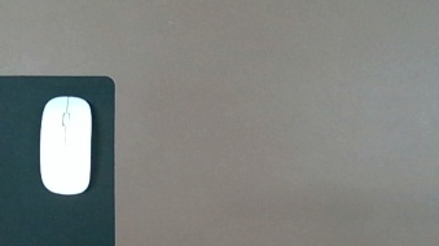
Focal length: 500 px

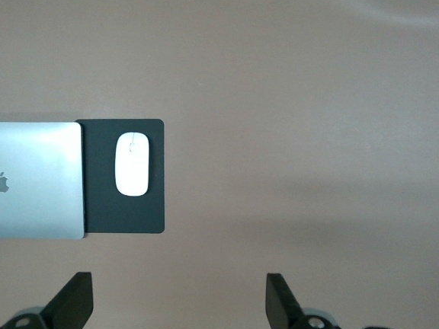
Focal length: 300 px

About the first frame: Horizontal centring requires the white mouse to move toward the right.
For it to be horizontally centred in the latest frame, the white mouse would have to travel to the right.
